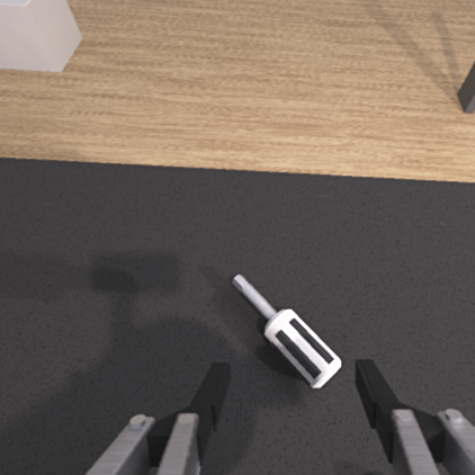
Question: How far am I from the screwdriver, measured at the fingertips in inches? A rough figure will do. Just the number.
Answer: 2

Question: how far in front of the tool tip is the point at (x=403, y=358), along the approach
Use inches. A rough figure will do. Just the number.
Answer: 3

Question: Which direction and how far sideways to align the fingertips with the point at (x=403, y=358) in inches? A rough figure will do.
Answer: right: 3

